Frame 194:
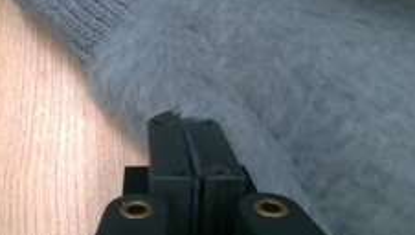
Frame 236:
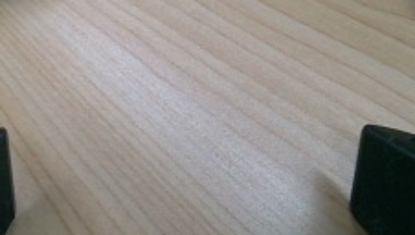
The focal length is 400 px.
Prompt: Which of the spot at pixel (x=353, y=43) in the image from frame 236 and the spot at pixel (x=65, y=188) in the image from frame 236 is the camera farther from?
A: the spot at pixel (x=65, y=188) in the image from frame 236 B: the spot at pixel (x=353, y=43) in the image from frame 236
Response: B

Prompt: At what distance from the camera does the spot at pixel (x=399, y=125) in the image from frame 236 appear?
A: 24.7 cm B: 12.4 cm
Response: B

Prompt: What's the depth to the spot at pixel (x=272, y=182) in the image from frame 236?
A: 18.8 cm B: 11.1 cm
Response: B

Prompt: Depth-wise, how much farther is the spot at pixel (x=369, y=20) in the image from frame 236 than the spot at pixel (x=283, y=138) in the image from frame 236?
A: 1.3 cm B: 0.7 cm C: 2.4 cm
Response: C

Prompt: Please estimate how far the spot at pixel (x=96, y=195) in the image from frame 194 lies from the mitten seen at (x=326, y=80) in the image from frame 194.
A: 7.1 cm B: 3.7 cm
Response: A

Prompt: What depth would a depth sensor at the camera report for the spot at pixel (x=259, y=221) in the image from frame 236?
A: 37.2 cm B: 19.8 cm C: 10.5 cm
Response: C

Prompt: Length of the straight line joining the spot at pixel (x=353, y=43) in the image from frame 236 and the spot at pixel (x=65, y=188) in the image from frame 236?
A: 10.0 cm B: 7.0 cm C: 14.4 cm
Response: A

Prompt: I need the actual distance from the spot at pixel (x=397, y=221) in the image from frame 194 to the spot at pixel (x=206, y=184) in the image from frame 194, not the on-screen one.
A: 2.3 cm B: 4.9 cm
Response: B

